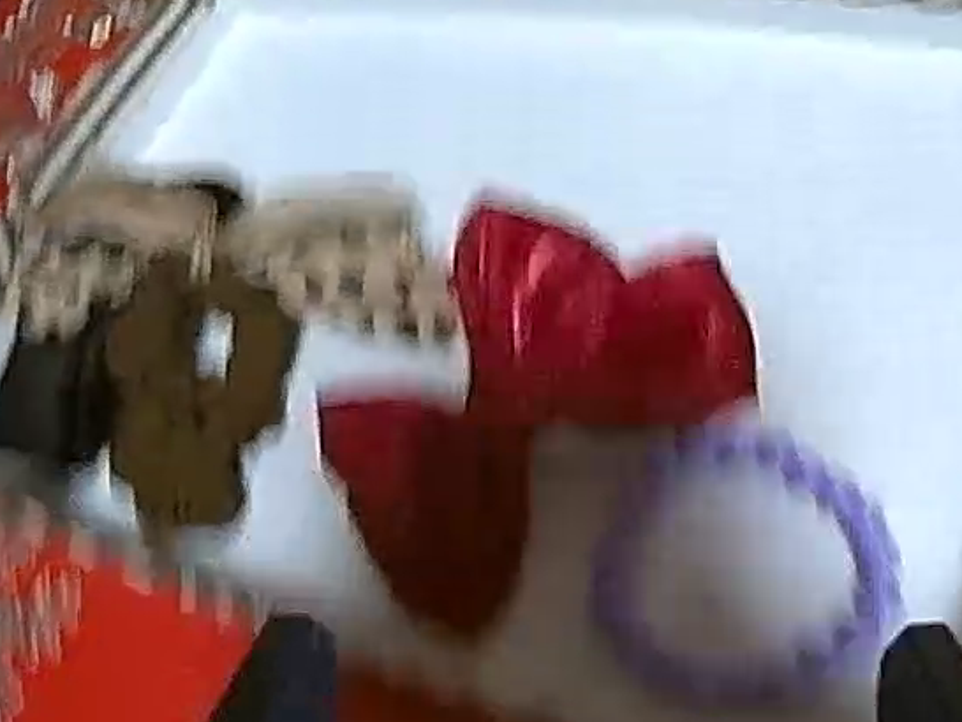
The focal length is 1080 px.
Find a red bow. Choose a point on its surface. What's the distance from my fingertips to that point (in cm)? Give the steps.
Where the fingertips would meet: at (608, 656), depth ≈ 12.9 cm
Red bow: at (573, 344), depth ≈ 25.8 cm
Forward = object depth - fingertip depth = 25.8 - 12.9 = 12.9 cm
Right of the fingertips ≈ -0.7 cm
Down from the fingertips ≈ -4.0 cm
Total distance = √(forward² + right² + down²) = √(12.9² + (-0.7)² + (-4.0)²) = 13.5 cm
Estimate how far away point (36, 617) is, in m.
0.279
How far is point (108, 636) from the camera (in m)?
0.270
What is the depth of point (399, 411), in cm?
25.4
